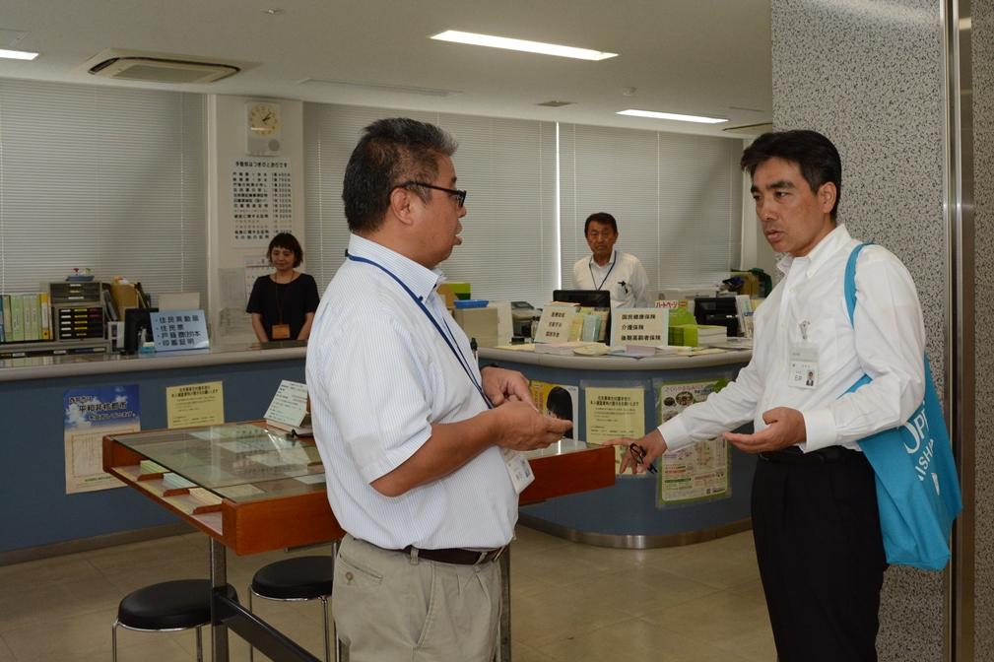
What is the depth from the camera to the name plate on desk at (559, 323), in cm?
533.2
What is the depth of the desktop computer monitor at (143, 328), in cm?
492.6
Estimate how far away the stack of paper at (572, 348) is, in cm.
503.5
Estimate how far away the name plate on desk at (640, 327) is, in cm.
500.8
